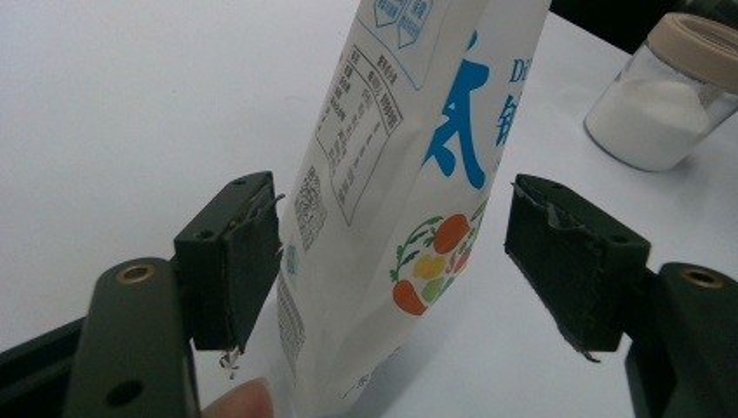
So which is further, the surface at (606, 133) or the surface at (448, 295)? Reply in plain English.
The surface at (606, 133) is further.
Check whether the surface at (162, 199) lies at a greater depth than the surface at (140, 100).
no
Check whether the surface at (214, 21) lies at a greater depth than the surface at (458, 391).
yes
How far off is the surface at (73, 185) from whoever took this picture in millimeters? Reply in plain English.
Maybe 177 mm.
